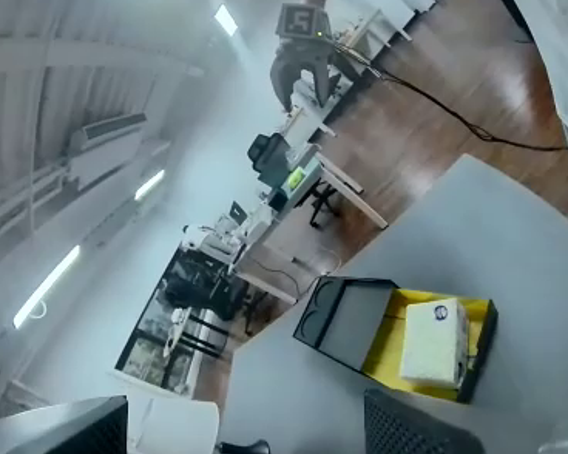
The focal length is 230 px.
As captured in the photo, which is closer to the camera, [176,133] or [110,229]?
[110,229]

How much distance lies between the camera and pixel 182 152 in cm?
423.5

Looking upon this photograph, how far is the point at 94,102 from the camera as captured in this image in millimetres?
1975

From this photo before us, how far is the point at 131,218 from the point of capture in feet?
12.567

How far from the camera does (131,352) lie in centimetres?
283.0

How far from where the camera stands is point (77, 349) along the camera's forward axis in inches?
87.56

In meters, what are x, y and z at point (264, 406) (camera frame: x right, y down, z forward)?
(-0.043, 0.592, 0.629)

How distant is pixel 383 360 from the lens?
17.43 inches

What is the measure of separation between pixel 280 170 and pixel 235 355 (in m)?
1.328

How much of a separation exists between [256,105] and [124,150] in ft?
7.508

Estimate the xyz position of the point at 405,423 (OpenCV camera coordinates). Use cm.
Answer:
(5.1, 7.2, 6.7)

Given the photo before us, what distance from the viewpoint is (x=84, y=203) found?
2.395 metres

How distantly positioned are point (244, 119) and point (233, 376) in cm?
409.3

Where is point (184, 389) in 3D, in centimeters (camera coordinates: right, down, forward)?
(-160.6, 270.7, 303.2)

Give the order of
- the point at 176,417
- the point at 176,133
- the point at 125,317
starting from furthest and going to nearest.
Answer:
the point at 176,133, the point at 125,317, the point at 176,417

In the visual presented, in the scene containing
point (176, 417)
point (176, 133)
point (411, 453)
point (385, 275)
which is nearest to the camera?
point (411, 453)

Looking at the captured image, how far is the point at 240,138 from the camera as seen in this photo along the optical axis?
4.209m

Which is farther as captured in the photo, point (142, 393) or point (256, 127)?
point (256, 127)

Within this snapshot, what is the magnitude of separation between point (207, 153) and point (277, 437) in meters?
4.525

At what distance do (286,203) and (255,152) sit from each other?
1.218m

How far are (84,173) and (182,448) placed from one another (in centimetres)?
281.1

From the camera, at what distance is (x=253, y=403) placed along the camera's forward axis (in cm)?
67.9
